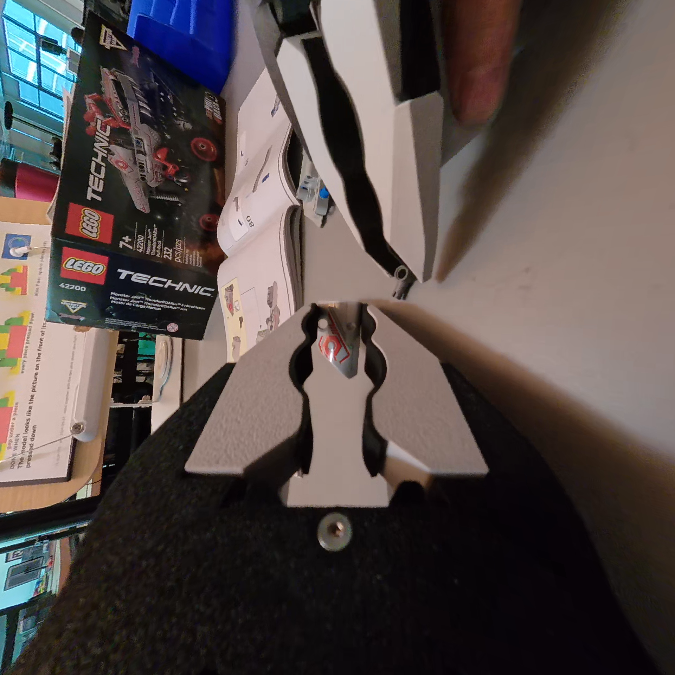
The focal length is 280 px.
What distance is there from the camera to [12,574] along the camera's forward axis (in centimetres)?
355.6

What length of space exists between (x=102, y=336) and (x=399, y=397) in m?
0.370

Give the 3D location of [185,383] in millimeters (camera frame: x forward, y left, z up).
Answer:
(390, 209, -63)

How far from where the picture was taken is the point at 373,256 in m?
0.134

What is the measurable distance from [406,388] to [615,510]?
68 mm

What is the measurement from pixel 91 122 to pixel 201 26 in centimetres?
20.7

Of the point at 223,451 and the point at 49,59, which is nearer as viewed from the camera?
the point at 223,451

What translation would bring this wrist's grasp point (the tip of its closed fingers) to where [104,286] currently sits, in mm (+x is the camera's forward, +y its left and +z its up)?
(117, 222, 34)

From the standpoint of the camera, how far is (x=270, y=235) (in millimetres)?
219

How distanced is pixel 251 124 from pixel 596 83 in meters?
0.315

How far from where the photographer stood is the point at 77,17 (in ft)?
14.854

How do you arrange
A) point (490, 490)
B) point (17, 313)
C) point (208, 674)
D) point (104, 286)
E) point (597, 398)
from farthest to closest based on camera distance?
point (17, 313)
point (104, 286)
point (597, 398)
point (490, 490)
point (208, 674)

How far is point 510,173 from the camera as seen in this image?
0.111 m

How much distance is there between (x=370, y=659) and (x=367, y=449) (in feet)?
0.138

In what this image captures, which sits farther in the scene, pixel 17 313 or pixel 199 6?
pixel 199 6

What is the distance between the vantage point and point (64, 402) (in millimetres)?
302

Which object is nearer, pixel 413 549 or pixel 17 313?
pixel 413 549

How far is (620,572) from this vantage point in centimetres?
7.9

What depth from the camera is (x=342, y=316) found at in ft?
0.461

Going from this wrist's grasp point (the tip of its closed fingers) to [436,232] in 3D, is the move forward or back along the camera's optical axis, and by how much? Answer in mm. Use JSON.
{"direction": "back", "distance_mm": 44}

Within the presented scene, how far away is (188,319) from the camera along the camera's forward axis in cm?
33.2

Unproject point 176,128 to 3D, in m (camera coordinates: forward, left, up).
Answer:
(0.324, 0.184, 0.239)

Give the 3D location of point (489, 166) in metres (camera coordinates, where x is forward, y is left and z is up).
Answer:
(0.117, -0.063, 0.071)

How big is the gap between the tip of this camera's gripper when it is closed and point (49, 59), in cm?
777.5

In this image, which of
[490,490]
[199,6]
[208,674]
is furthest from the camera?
[199,6]

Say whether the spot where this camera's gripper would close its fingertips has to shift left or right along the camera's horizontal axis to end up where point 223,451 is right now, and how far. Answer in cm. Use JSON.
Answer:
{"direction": "left", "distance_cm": 2.7}

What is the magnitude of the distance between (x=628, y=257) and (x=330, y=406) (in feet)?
0.470
